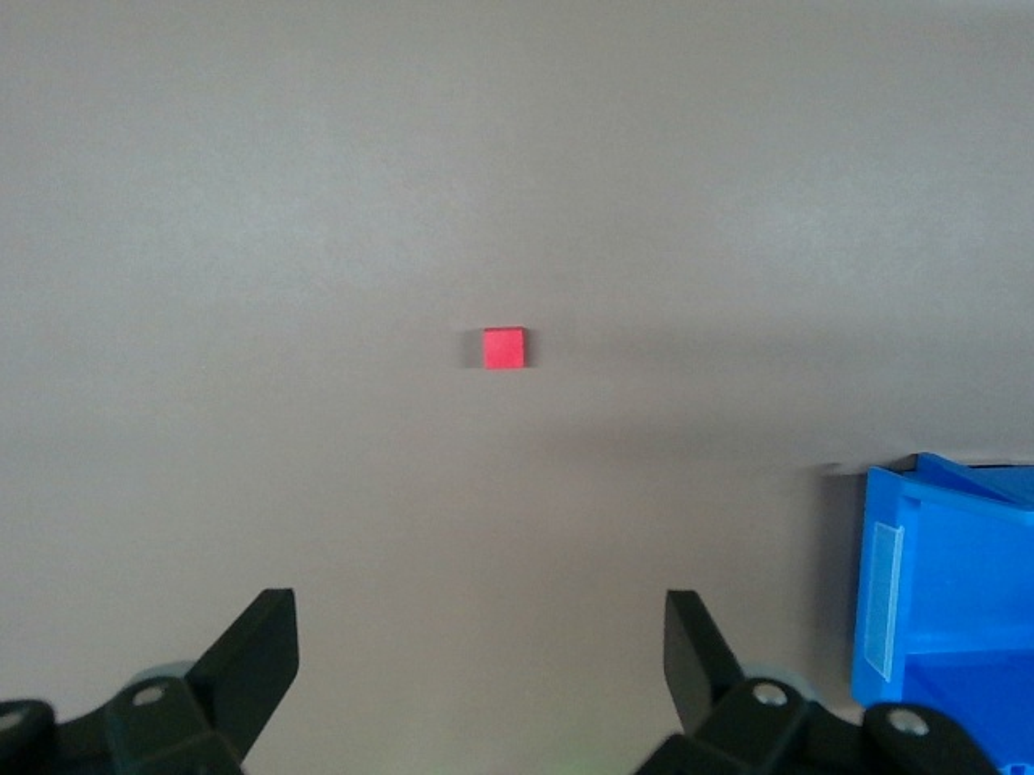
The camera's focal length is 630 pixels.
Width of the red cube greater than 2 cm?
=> Yes.
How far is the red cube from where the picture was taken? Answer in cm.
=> Approx. 56.3 cm.
